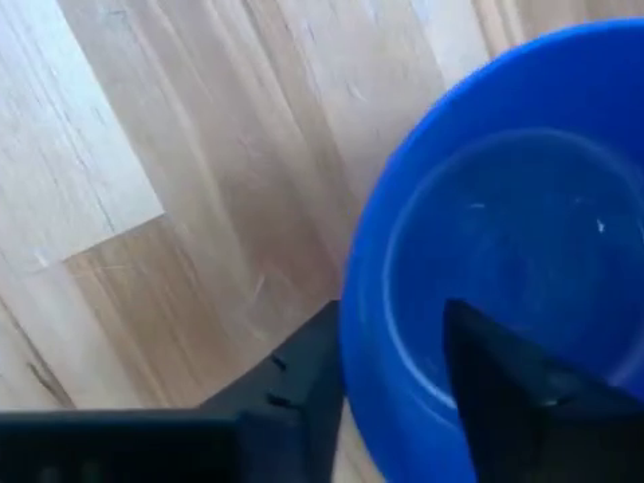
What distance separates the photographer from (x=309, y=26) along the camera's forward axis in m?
0.121

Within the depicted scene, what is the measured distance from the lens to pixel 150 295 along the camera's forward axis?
0.128 metres

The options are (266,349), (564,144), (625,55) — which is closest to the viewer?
(625,55)

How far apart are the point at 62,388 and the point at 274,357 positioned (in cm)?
9.0

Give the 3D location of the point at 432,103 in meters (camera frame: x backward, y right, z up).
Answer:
(-0.124, 0.032, 0.040)

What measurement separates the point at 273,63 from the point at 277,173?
3.0 centimetres

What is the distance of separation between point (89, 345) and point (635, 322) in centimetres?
15.7

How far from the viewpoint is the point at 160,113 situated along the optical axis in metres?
0.123

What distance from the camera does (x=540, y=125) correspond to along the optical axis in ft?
0.345

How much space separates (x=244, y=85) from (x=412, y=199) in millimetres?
56

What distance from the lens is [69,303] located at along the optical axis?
12.7 centimetres

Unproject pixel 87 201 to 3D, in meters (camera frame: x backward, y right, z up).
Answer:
(-0.125, -0.064, 0.011)

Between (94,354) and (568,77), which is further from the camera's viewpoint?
(94,354)

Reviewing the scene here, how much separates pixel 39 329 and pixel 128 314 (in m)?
0.024

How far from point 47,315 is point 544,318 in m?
0.141

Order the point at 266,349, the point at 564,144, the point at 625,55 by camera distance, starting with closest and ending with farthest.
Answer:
the point at 625,55 < the point at 564,144 < the point at 266,349

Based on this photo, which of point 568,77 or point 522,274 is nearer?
point 568,77

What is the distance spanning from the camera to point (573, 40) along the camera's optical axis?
0.079 m

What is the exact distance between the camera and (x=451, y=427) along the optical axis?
11.6 cm

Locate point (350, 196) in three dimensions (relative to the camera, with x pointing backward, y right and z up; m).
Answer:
(-0.126, 0.009, 0.013)

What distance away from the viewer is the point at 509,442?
6.7 cm

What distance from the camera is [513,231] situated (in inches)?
4.59

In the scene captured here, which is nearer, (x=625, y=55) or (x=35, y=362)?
(x=625, y=55)
